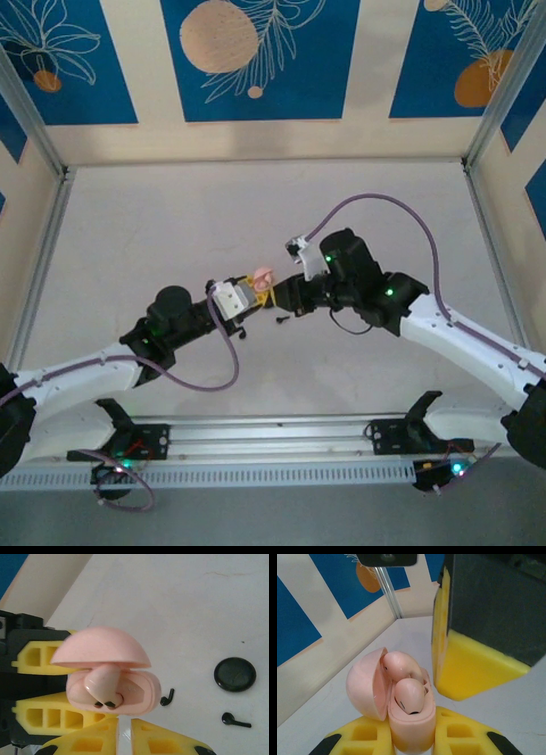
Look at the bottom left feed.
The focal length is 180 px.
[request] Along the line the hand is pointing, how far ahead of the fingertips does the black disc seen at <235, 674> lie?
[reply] 13.8 cm.
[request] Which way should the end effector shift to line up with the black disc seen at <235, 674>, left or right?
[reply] Right.
